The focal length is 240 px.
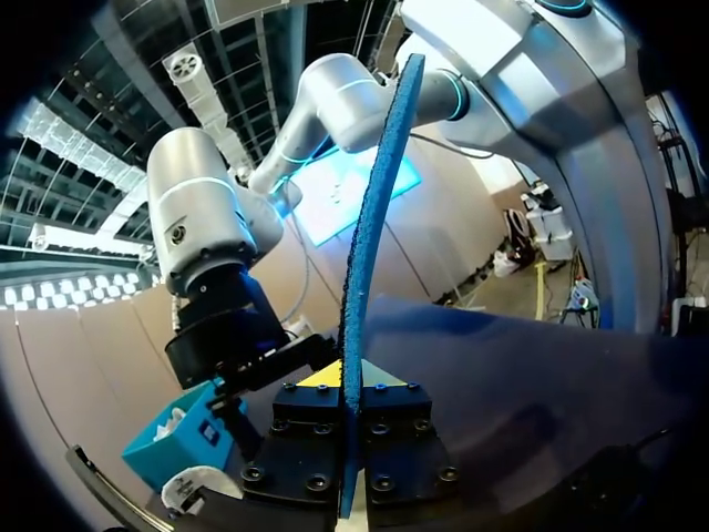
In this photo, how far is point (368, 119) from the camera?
0.971ft

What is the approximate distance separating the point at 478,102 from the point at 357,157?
1.572 meters

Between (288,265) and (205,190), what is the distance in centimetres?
214.2

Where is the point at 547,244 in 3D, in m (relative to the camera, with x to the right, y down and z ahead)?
(1.713, -0.239, 1.520)

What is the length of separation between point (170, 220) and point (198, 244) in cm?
4.3

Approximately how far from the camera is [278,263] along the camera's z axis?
7.347 ft

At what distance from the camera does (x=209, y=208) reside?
0.546 ft

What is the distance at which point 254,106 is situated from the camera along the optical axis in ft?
12.792

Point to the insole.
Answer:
(370, 222)

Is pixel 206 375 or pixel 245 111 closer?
pixel 206 375

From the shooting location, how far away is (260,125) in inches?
179.90

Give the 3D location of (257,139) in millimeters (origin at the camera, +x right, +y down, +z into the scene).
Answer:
(-2414, -3363, 4914)

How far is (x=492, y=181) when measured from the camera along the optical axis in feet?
7.586

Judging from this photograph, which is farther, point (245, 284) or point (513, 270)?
point (513, 270)

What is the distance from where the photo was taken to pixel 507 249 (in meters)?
2.269

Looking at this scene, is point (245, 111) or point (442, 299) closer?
point (442, 299)

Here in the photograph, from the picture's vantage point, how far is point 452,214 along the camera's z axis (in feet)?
7.597

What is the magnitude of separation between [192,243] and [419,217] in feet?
7.556
